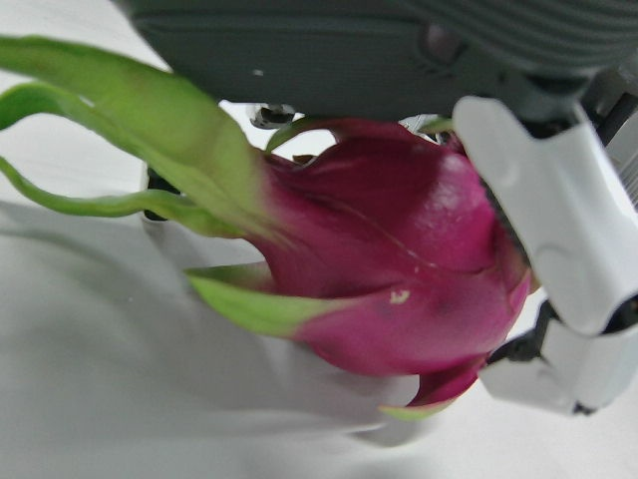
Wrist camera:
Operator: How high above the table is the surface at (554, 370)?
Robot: It's 8.3 cm up.
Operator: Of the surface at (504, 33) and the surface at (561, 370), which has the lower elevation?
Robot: It's the surface at (561, 370).
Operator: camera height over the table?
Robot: It's 12.5 cm up.
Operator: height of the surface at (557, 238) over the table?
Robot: It's 10.9 cm up.
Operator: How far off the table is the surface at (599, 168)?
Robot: It's 12.2 cm up.
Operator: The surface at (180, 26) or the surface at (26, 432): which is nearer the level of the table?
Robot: It's the surface at (26, 432).
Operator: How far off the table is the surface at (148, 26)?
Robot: Its height is 10.5 cm.
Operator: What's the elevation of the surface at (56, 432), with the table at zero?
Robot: It's 0.0 cm up.
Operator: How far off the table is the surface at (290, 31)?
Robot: Its height is 11.6 cm.
